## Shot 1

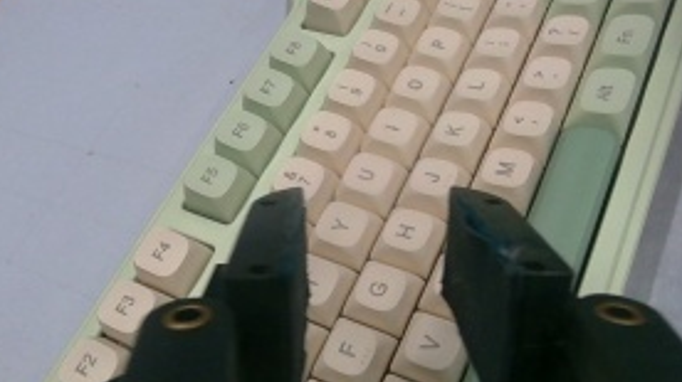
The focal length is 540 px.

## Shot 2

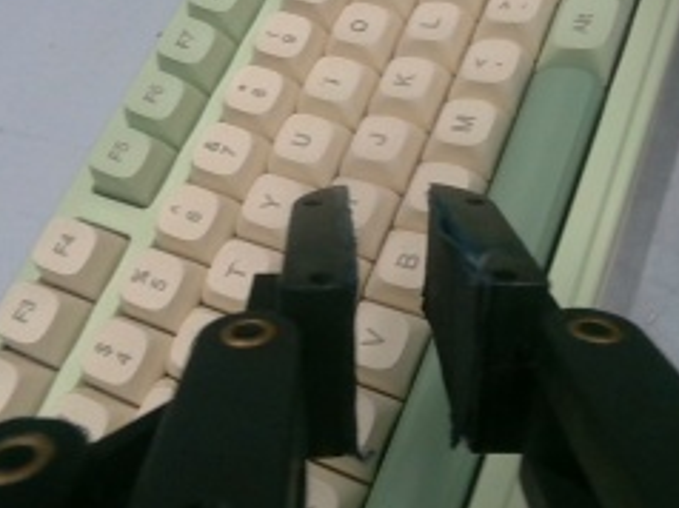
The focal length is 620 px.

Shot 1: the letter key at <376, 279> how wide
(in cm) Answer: About 1.6 cm.
